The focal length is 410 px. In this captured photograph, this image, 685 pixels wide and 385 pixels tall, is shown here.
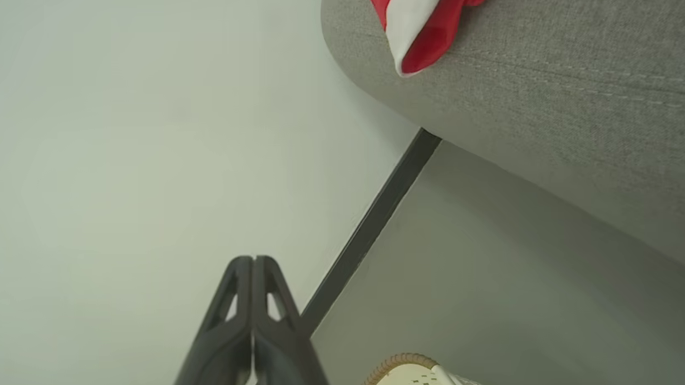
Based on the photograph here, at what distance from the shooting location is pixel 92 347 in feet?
2.20

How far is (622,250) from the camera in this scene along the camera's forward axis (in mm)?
479

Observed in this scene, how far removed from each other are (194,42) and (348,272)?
0.48 meters

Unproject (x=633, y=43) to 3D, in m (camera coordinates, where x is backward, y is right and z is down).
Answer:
(-0.179, 0.107, -0.054)

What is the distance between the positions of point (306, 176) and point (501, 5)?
474 mm

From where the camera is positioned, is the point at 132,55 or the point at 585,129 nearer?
the point at 585,129

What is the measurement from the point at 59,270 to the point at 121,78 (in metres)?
0.33

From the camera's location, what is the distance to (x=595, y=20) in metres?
0.19

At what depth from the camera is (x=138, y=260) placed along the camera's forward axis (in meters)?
0.63

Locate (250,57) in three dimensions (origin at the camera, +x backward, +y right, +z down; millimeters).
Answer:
(-574, -126, -181)

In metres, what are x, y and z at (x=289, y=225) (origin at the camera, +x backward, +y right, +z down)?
(-0.712, -0.093, 0.056)

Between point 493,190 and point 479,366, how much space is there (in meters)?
0.25

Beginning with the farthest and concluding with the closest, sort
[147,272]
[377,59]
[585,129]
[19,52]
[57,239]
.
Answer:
[147,272] > [57,239] > [19,52] > [377,59] > [585,129]

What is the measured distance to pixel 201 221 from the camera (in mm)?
646

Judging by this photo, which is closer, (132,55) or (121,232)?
(132,55)

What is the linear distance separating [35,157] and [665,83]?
0.64m

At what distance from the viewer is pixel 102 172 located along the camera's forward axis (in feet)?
1.83

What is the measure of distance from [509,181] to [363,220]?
0.24 meters

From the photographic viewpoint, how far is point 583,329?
474mm

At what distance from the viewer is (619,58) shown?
0.18 meters

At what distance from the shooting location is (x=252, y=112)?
1.988 ft

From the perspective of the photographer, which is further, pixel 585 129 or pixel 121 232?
pixel 121 232

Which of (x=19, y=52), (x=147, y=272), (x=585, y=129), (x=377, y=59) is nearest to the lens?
(x=585, y=129)
